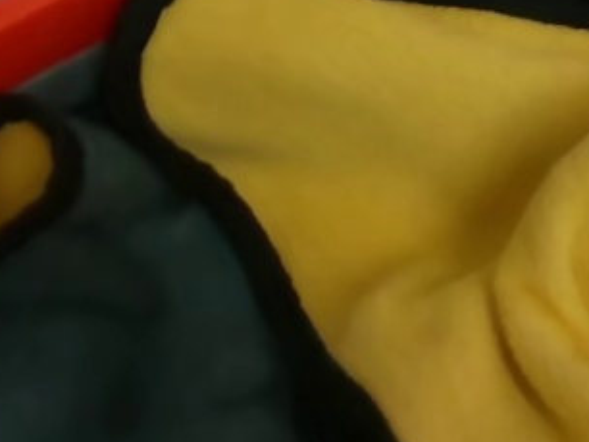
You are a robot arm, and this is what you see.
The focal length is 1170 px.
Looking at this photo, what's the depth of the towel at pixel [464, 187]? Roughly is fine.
260 millimetres.

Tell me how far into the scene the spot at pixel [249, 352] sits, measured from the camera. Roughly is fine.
248 millimetres.

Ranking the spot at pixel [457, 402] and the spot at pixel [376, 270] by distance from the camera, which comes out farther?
The spot at pixel [376, 270].

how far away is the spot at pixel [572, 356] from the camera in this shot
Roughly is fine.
221 millimetres.

